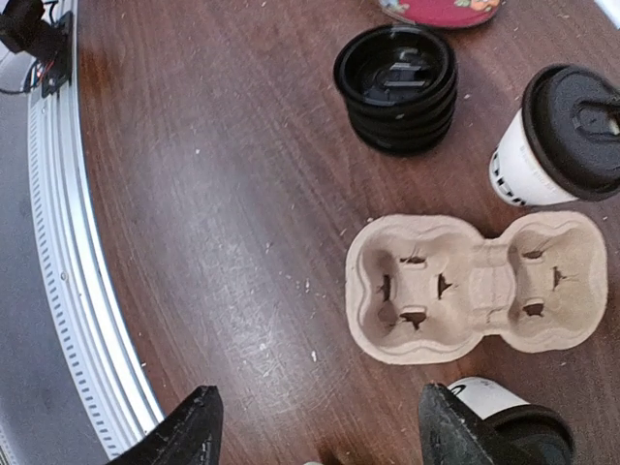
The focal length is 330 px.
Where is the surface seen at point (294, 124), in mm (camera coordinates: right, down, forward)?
(-18, -97, 294)

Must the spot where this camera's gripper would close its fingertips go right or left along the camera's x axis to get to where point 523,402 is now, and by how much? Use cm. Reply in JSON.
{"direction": "right", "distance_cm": 13.1}

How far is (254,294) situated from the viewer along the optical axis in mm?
282

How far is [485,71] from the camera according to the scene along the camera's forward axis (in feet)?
0.877

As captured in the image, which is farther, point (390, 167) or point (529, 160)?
point (390, 167)

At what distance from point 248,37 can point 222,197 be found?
184mm

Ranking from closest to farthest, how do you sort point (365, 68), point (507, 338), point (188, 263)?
point (507, 338) < point (365, 68) < point (188, 263)

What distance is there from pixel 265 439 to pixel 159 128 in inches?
13.29

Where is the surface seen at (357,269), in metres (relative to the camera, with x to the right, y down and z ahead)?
(0.030, 0.027, 0.225)

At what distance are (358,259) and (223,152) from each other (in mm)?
170

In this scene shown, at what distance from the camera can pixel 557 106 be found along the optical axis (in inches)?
5.49

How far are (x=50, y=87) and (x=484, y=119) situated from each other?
59.3 centimetres

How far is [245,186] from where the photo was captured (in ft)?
0.967

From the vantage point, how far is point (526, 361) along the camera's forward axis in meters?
0.233

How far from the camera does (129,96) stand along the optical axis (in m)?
0.339

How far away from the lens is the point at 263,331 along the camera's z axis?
0.277 meters

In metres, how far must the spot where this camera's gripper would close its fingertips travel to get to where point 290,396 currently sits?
0.199

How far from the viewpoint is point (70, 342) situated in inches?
12.34

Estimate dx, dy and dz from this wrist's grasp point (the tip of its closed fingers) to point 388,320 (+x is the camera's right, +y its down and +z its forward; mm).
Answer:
(58, 17, 160)

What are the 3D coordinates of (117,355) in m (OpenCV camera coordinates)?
(-0.218, 0.138, 0.301)

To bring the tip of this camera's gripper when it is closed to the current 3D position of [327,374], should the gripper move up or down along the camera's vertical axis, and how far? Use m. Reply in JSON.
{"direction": "down", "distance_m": 0.069}

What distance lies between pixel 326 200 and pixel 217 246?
0.108m

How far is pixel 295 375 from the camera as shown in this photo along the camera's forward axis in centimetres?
26.7

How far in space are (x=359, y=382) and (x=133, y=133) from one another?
0.353 m

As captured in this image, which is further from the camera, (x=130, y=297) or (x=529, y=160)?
(x=130, y=297)

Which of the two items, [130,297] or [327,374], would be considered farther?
[130,297]

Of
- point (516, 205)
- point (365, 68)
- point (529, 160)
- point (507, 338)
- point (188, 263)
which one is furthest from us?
point (188, 263)
